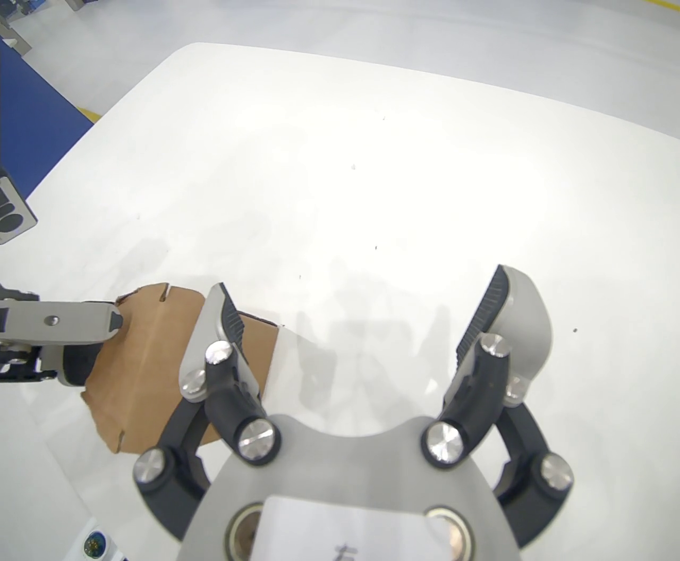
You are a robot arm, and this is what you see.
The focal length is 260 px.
the spot at pixel (563, 202) or the spot at pixel (404, 133) in front	the spot at pixel (563, 202)
farther object (the spot at pixel (583, 525) | the spot at pixel (118, 76))	the spot at pixel (118, 76)
d_depth(the spot at pixel (85, 79), the spot at pixel (593, 202))	80.6 inches
depth to the spot at pixel (449, 41)	59.4 inches
the spot at pixel (593, 202) distance from the spot at pixel (449, 41)	74.4 inches
distance between the spot at pixel (118, 76) and the spot at pixel (583, 525)	140.5 inches
